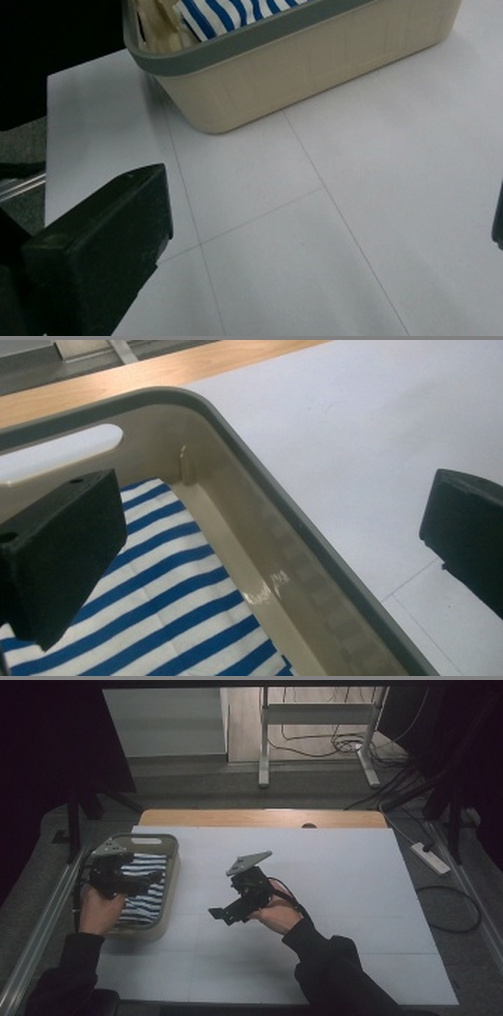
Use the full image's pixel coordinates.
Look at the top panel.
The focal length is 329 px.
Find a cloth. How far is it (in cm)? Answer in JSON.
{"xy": [246, 0], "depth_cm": 29.8}
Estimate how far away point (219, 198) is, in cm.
23.4
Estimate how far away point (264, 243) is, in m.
0.210
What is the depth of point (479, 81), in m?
0.257
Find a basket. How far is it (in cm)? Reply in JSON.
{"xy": [313, 42], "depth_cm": 22.1}
